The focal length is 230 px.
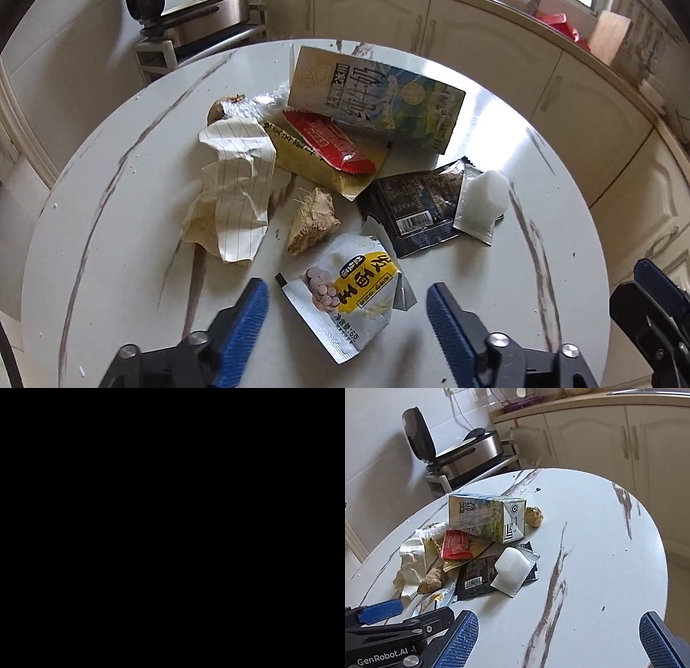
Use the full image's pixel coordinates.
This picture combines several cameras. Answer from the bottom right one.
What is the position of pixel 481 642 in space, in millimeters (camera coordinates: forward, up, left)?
(175, -96, 34)

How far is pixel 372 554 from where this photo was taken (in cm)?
45.4

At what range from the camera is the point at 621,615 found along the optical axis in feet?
0.490

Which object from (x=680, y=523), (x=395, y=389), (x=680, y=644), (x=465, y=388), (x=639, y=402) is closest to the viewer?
(x=680, y=644)

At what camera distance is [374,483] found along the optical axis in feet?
3.283

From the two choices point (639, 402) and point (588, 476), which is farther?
point (639, 402)

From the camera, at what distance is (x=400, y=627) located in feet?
0.444

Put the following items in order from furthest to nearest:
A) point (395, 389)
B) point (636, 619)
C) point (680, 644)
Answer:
point (395, 389) > point (636, 619) > point (680, 644)

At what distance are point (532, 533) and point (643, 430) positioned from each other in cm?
72.2

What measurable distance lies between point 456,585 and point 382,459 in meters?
1.081

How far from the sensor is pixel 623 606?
155 mm

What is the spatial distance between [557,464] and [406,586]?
1.030 metres

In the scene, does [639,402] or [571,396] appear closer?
[639,402]

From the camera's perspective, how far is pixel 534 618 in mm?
178

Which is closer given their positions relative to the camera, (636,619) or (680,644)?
(680,644)

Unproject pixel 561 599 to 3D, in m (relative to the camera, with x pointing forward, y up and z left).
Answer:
(0.185, -0.061, -0.036)

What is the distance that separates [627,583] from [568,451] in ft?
3.234

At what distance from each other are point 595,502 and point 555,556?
0.355 ft

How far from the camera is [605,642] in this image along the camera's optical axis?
0.137 meters

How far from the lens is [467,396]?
3.890 feet

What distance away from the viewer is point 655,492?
0.812m

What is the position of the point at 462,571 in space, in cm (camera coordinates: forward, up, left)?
(26.1, -5.0, 6.7)

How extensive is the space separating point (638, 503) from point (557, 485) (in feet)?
0.496
